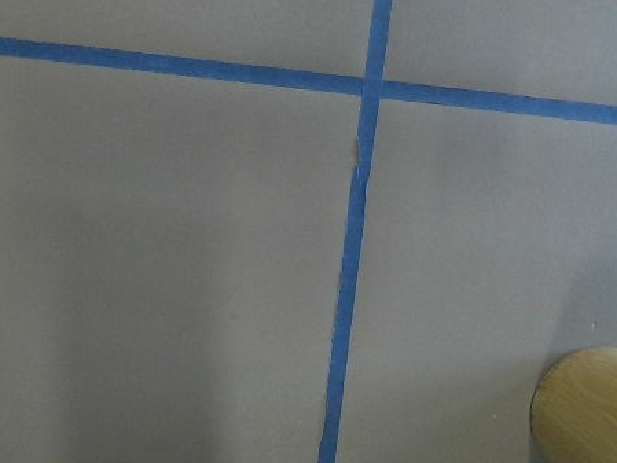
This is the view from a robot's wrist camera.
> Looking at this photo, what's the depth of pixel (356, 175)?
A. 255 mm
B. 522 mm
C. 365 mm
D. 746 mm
C
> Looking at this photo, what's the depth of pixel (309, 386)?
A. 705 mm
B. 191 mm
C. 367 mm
C
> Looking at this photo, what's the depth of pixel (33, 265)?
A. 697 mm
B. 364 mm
B
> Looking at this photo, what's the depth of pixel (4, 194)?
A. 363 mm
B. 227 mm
A
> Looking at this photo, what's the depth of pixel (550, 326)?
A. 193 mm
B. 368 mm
B
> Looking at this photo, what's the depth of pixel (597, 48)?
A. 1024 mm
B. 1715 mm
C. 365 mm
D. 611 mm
C
